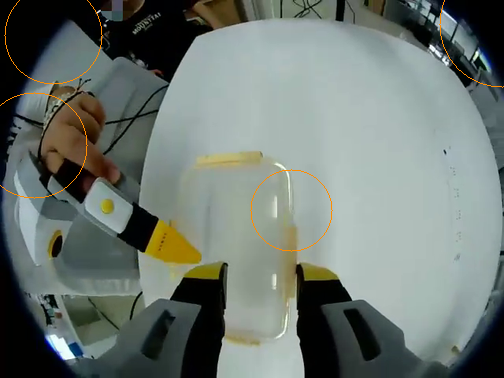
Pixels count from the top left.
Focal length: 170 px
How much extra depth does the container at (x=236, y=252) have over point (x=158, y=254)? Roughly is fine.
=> Around 0.11 m deeper.
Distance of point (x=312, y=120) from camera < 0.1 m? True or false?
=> False.
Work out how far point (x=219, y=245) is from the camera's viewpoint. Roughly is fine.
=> I'd say 0.20 m.
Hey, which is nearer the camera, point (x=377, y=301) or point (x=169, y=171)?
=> It's point (x=377, y=301).
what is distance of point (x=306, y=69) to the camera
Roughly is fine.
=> 0.24 m or so.
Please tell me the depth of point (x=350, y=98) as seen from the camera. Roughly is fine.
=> Roughly 0.21 m.
